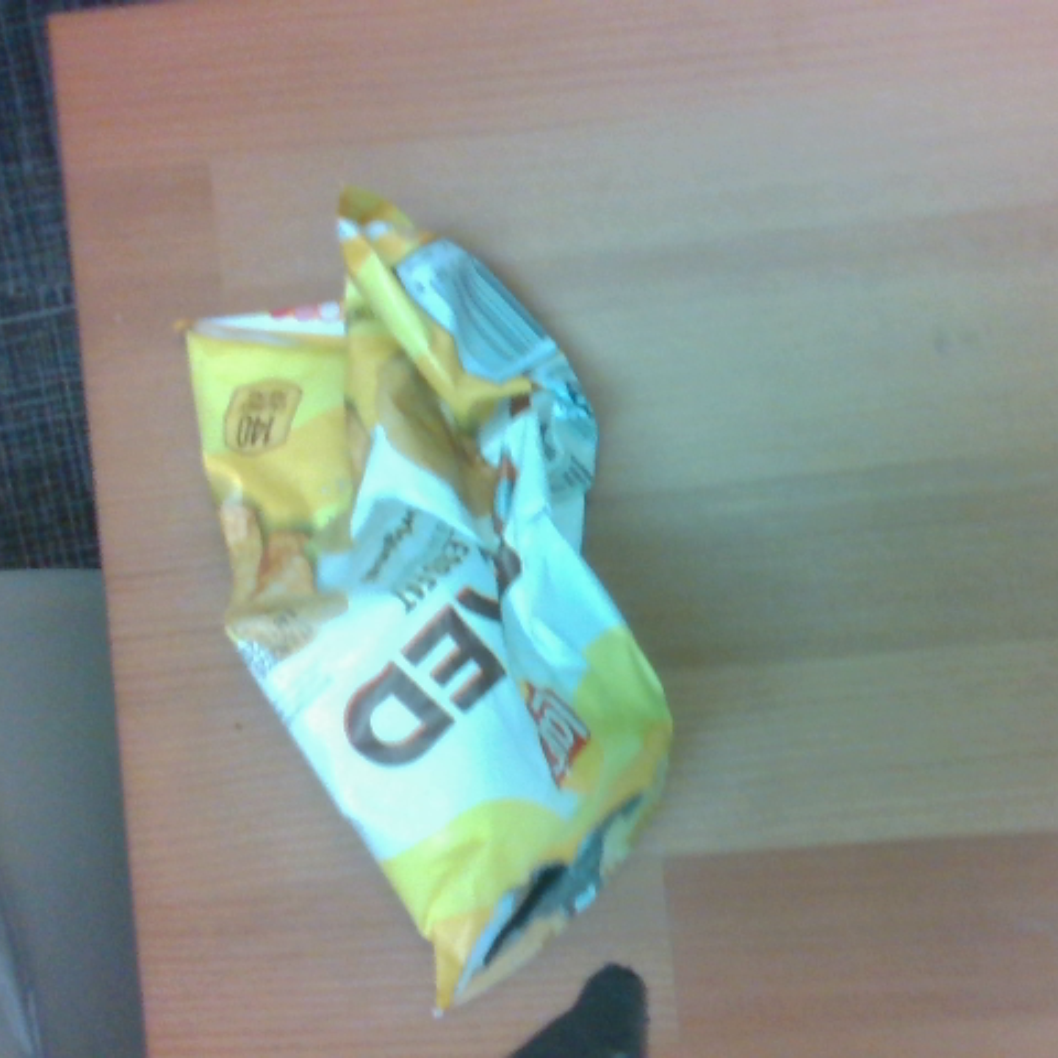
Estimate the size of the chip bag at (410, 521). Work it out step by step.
Physical size: about 14.7 cm
Opposite edges: (292, 312), (609, 872)
Size in the image = sqrt((609 - 292)^2 + (872 - 312)^2) = 643 px
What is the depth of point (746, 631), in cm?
31.2
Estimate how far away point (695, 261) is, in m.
0.312
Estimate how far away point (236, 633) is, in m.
0.297
